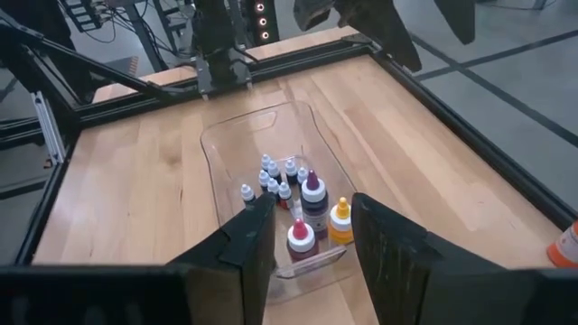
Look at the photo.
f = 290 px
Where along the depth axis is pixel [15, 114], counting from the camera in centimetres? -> 240.9 centimeters
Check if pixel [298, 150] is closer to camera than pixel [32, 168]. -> Yes
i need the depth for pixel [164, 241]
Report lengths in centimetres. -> 43.6 centimeters
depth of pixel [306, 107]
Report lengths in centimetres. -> 62.2 centimeters
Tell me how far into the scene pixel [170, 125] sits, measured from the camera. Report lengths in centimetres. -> 64.1 centimeters
